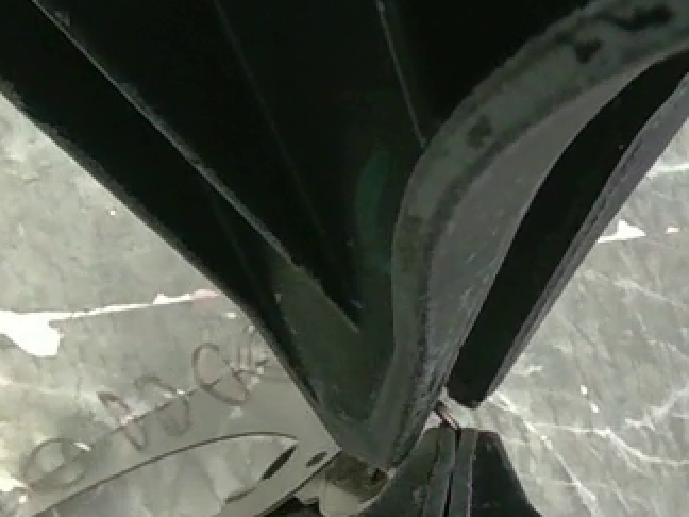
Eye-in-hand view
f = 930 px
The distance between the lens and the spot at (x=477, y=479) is 11cm.
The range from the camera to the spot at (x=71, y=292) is 31cm.
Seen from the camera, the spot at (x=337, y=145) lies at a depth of 10cm.
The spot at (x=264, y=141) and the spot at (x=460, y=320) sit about 3cm from each other.
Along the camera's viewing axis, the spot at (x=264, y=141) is 10cm out.
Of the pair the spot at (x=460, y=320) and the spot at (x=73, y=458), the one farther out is the spot at (x=73, y=458).
